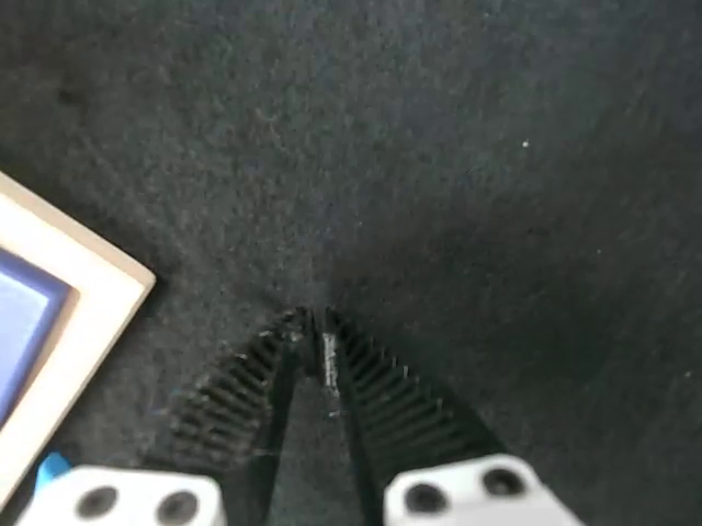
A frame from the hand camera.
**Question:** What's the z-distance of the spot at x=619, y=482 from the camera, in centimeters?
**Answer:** 14.5

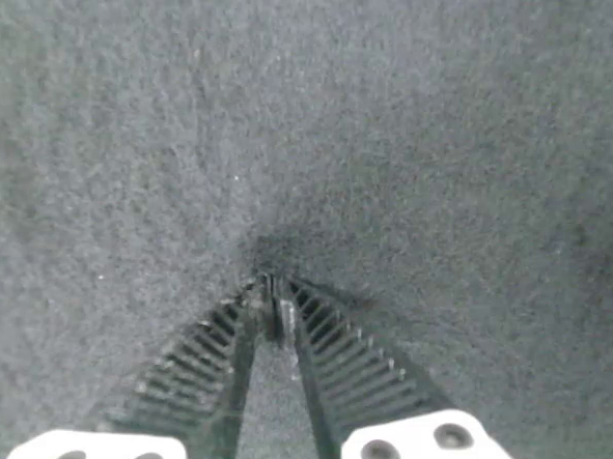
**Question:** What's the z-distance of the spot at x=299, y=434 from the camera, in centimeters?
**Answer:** 14.0

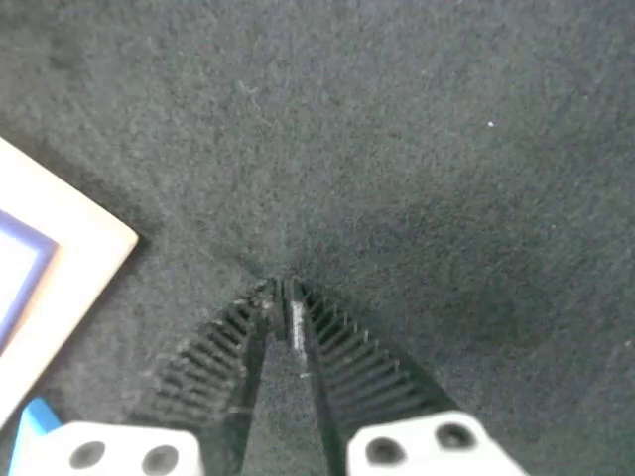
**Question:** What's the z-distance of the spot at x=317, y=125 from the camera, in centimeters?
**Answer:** 11.5

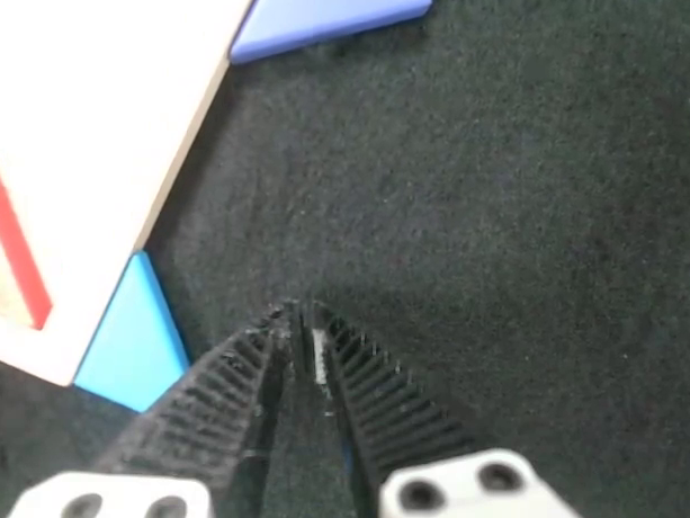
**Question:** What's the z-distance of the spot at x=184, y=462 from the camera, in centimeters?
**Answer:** 8.3

